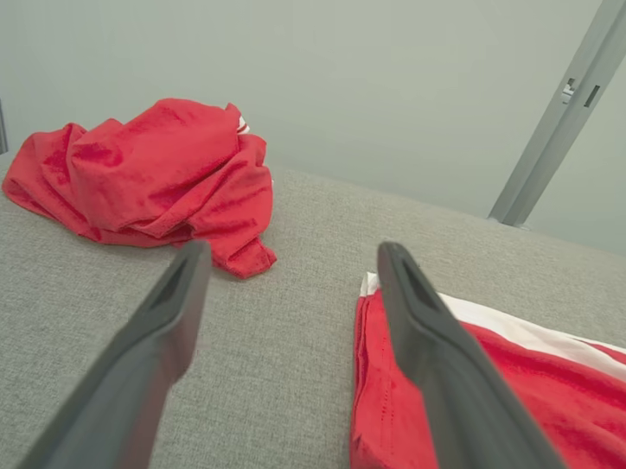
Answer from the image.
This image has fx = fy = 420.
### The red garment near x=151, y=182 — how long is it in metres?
~0.195m

